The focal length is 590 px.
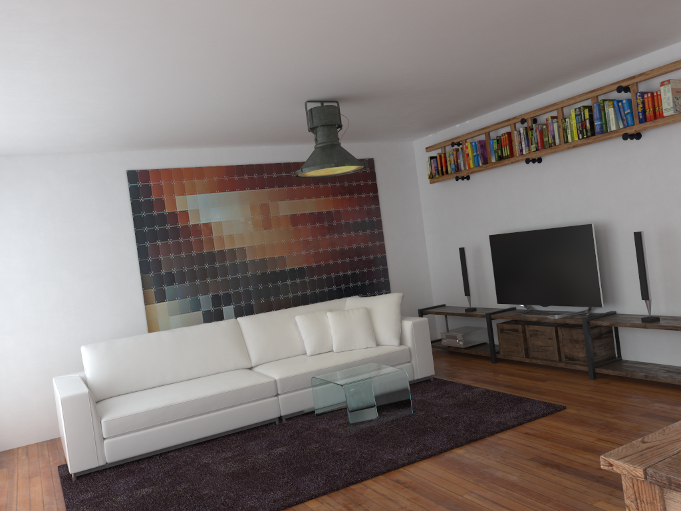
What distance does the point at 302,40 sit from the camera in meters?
3.26

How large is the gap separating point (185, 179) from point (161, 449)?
106 inches

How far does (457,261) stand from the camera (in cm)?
673

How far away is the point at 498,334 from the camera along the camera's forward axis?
5807 millimetres

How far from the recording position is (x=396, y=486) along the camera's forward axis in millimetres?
3253

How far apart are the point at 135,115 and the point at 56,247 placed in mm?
1673

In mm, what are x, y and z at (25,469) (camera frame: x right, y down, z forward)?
(-2357, 1600, 4414)

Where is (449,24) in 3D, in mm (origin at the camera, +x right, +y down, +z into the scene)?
(612, -1292, 3297)

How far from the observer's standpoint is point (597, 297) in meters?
4.92

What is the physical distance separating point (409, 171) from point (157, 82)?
4.01 metres

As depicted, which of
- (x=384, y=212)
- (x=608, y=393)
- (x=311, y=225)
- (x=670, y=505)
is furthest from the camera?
(x=384, y=212)

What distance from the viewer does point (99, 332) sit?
5.40 m

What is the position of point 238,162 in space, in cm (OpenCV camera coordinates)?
(-106, -96, 612)

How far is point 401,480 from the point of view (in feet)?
10.9

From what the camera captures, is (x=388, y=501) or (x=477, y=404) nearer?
(x=388, y=501)

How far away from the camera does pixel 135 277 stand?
18.3 feet

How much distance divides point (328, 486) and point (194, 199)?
11.3 feet

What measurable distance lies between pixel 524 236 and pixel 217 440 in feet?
10.7

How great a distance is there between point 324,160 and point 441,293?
3180 millimetres

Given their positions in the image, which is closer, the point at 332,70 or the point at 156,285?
the point at 332,70

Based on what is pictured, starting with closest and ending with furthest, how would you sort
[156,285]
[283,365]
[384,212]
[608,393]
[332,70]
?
1. [332,70]
2. [608,393]
3. [283,365]
4. [156,285]
5. [384,212]

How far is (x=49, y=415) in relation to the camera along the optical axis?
204 inches
